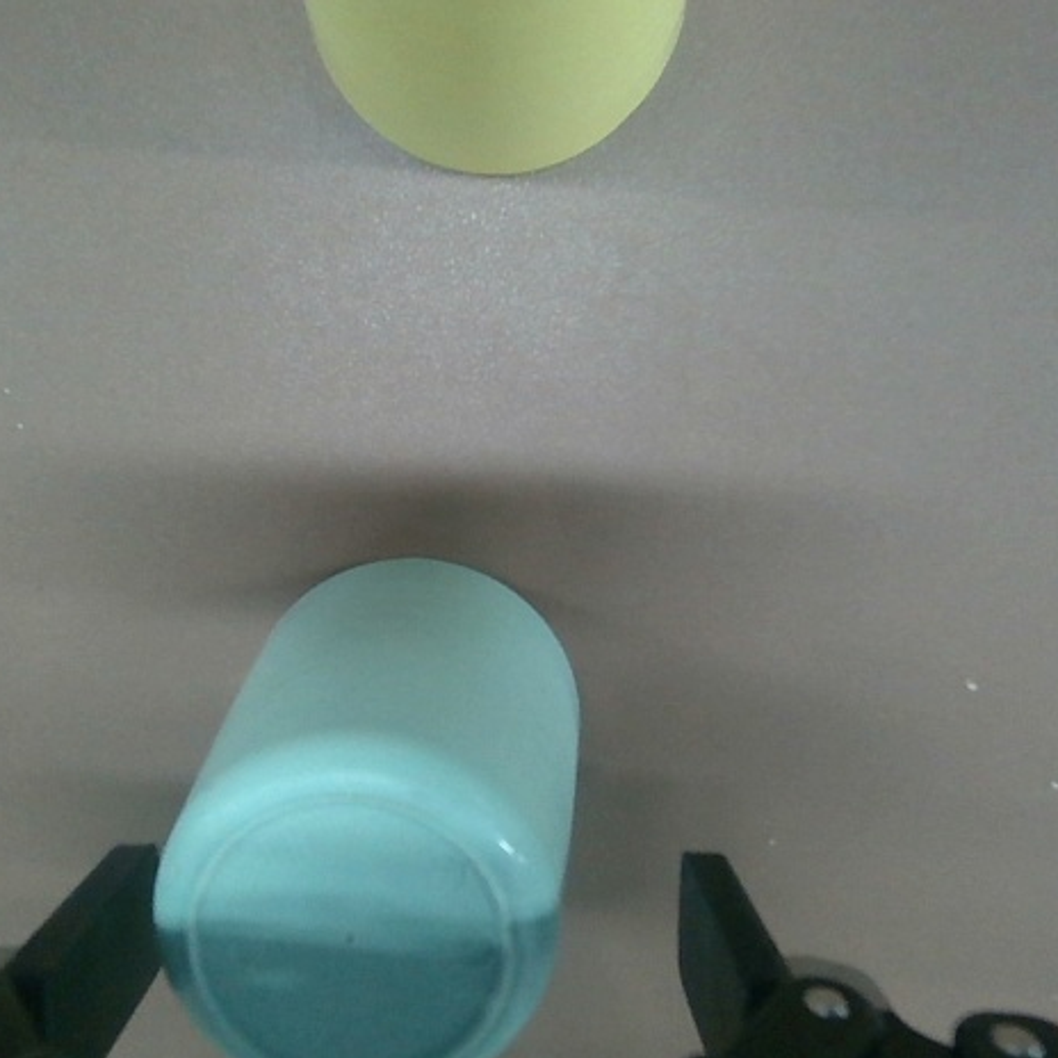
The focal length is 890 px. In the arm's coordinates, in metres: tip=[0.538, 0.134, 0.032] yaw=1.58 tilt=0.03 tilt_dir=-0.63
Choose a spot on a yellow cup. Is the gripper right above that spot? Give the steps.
Yellow cup: at (493, 80)
Going straight down, the gripper lands at: (428, 871)
Offset right in the image ≈ 0.014 m
Offset up in the image ≈ 0.137 m
Image right, in the arm's axes = (cos(yaw), sin(yaw)) = (cos(1.58), sin(1.58)) = (-0.009, 1.000)
Image up, in the arm's axes = (-sin(yaw), cos(yaw)) = (-1.000, -0.009)
Move = offset right × image right + offset up × image up = 0.014 × (-0.009, 1.000) + 0.137 × (-1.000, -0.009) = (-0.137, 0.013) m
Goal = tip + move = (0.538, 0.134) + (-0.137, 0.013) = (0.401, 0.147) m
Distance to move = √((-0.137)² + 0.013²) = 0.138 m
Lined up (within 0.02 m)? 0.138 ≥ 0.02, so no
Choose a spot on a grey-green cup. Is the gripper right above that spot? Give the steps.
Grey-green cup: at (379, 856)
Going straight down, the gripper lands at: (428, 871)
Offset right in the image ≈ -0.002 m
Offset up in the image ≈ 0.027 m
Image right, in the arm's axes = (cos(yaw), sin(yaw)) = (cos(1.58), sin(1.58)) = (-0.009, 1.000)
Image up, in the arm's axes = (-sin(yaw), cos(yaw)) = (-1.000, -0.009)
Move = offset right × image right + offset up × image up = -0.002 × (-0.009, 1.000) + 0.027 × (-1.000, -0.009) = (-0.027, -0.002) m
Goal = tip + move = (0.538, 0.134) + (-0.027, -0.002) = (0.511, 0.132) m
Distance to move = √((-0.027)² + (-0.002)²) = 0.027 m
Lined up (within 0.02 m)? 0.027 ≥ 0.02, so no
